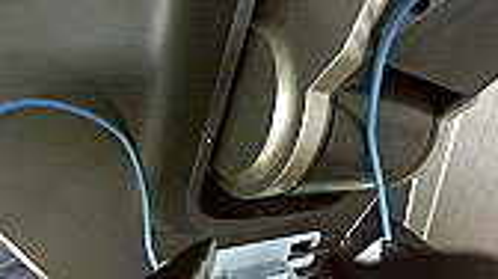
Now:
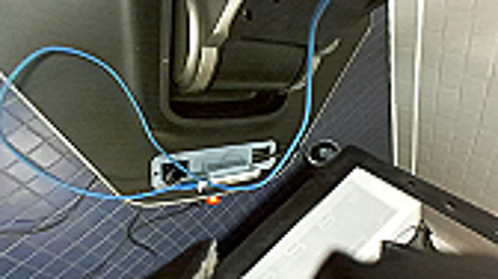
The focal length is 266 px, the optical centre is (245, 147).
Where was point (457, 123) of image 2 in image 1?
[490, 195]
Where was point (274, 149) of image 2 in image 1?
[317, 242]
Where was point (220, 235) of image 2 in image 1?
out of view
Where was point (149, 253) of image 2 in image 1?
out of view
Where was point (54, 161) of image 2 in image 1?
hidden
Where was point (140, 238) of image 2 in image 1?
out of view
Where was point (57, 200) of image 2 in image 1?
hidden
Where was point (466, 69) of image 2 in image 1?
out of view
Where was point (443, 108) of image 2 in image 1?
[476, 176]
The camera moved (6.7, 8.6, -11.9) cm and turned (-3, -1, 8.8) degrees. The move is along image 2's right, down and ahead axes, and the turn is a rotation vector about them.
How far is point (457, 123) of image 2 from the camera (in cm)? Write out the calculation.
Same point in image 1: (490, 195)
Lens distortion: small
Without the rotation = (490, 195) rotated by (3, 1, -8.8) degrees = (501, 143)
Shift in x = 501 - 457 = 44 px
Pixels from centre = 501 - 245 = 256 px
Depth = (focal length · move right - pixels from centre · move ahead) / shift = (266 · 6.7 - 256 · (-11.9)) / 44 = (1782.2 - (-3046.4)) / 44 = 4828.6 / 44 = 109.7 cm
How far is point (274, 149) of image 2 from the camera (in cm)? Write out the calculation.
Same point in image 1: (317, 242)
Lens distortion: small
Without the rotation = (317, 242) rotated by (3, 1, -8.8) degrees = (333, 215)
Shift in y = 215 - 149 = 66 px
Pixels from centre = 215 - 147 = 68 px
Depth = (focal length · move down - pixels from centre · move ahead) / shift = (266 · 8.6 - 68 · (-11.9)) / 66 = (2287.6 - (-809.2)) / 66 = 3096.8 / 66 = 46.9 cm
